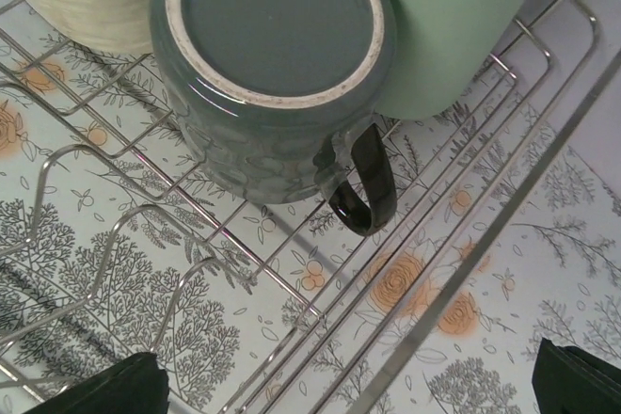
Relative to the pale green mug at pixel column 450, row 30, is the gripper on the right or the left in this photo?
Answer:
Left
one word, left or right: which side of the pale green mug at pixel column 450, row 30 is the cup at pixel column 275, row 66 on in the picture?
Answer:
Left
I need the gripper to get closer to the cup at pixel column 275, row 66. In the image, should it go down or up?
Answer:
Up
